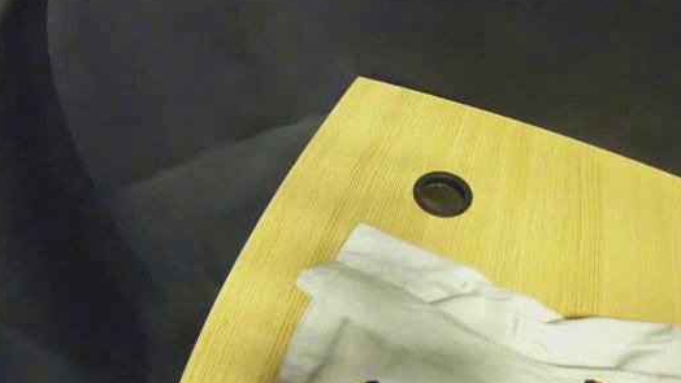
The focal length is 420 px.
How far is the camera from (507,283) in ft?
1.063

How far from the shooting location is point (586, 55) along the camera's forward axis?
0.335 meters

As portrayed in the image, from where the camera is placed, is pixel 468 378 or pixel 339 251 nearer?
pixel 468 378

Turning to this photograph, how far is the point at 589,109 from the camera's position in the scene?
394mm

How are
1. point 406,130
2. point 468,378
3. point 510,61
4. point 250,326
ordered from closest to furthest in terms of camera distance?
1. point 468,378
2. point 250,326
3. point 510,61
4. point 406,130

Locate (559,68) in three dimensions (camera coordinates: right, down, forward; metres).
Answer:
(0.214, -0.150, 0.366)

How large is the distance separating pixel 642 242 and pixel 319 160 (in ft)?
1.177

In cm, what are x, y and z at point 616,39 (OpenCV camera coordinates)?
(24.1, -17.1, 30.1)

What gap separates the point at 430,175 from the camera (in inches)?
16.04

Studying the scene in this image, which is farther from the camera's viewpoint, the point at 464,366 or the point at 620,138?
the point at 620,138

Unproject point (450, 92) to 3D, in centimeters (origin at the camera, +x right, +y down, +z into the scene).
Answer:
(12.5, -13.5, 47.1)

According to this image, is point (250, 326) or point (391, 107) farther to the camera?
point (391, 107)

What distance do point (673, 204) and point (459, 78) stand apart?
12.57 inches

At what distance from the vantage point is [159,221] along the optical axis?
0.512 meters

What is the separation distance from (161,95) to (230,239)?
24.0 cm

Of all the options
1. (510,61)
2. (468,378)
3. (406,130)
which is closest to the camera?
(468,378)

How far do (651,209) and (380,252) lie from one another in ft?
1.070

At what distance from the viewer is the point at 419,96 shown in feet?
1.617

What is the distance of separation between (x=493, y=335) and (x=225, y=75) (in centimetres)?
39.3

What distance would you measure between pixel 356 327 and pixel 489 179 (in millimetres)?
226

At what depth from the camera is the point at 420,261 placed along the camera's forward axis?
336 millimetres

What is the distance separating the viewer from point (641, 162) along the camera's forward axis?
424mm

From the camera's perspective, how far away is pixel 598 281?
320 mm
